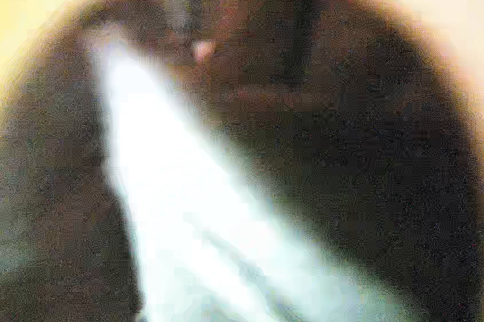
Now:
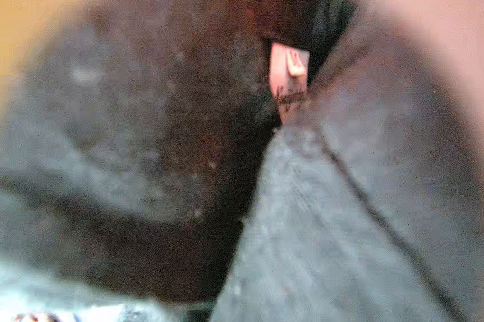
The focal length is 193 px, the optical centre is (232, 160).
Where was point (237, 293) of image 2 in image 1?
moved
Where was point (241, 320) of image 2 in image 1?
moved
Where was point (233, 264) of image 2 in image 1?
moved
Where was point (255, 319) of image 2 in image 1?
moved
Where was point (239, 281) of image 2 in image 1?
moved
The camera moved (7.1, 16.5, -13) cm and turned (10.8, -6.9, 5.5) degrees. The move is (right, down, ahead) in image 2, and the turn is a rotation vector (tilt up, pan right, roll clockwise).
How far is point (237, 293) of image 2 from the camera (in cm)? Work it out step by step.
Same point in image 1: it moved, so can't triangulate
Estimated depth ≈ 6.9 cm
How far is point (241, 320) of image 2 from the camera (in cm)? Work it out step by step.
Same point in image 1: it moved, so can't triangulate
Estimated depth ≈ 6.0 cm
